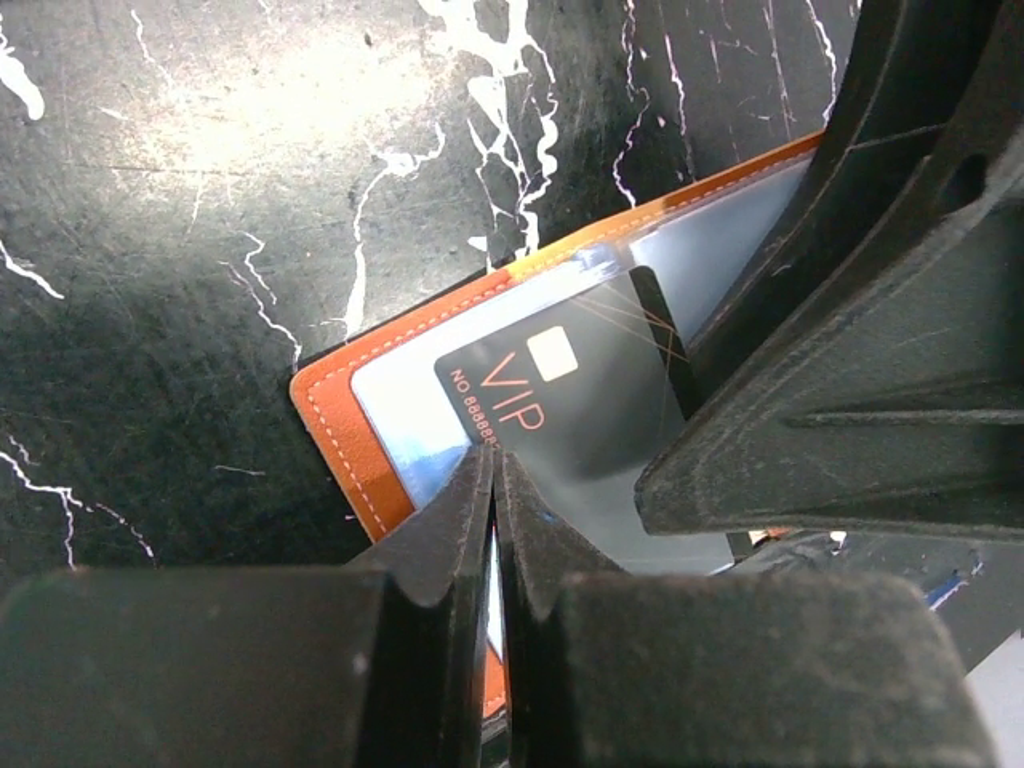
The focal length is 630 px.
1. Would a 8 centimeters slot accommodate the black VIP card widthwise?
Yes
